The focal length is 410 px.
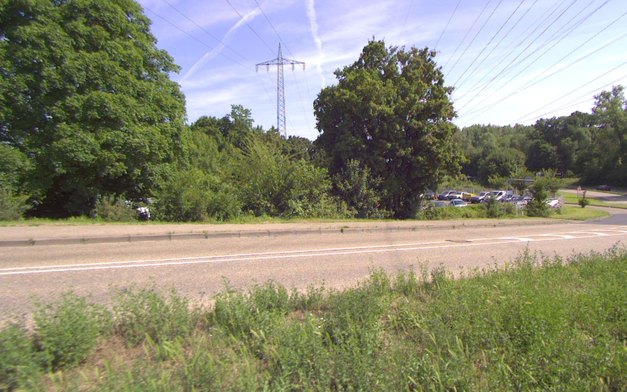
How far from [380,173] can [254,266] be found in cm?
1680

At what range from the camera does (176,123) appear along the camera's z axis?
17.7 meters

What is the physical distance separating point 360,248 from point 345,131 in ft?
45.1

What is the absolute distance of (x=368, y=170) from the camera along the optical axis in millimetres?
22796

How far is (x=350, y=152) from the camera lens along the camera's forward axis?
22268 millimetres

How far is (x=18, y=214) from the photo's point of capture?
12410 mm

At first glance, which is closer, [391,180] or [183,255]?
[183,255]

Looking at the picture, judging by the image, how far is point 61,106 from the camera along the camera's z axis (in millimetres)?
13878

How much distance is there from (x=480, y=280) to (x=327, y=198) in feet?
51.0

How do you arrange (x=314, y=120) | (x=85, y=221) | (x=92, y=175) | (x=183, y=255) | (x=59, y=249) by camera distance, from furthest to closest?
(x=314, y=120) → (x=92, y=175) → (x=85, y=221) → (x=59, y=249) → (x=183, y=255)

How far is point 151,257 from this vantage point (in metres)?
6.54

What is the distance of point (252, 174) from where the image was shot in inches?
767

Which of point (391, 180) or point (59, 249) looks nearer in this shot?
point (59, 249)

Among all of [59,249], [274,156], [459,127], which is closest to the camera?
[59,249]

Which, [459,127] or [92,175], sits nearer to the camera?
[92,175]

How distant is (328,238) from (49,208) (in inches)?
445

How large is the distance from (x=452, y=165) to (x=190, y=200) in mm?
14231

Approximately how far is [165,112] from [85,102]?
3.52 meters

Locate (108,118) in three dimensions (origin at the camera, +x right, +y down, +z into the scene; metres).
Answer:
(-7.33, -2.66, 14.50)

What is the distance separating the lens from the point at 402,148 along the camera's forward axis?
2145 centimetres

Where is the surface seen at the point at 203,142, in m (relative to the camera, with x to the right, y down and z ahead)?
(-14.43, -6.76, 53.35)

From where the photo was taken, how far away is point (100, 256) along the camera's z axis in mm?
6848

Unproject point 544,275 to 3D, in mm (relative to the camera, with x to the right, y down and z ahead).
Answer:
(2755, 912, 4827)
